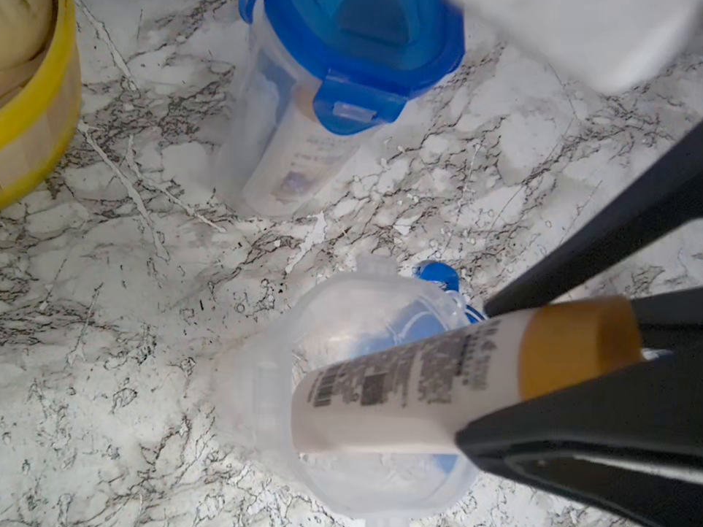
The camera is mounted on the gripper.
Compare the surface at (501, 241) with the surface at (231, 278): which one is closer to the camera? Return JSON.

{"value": "surface at (231, 278)"}

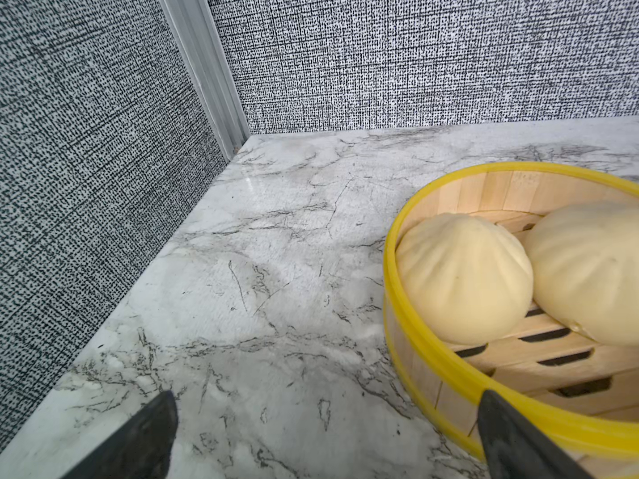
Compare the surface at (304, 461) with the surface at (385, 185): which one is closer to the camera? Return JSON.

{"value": "surface at (304, 461)"}

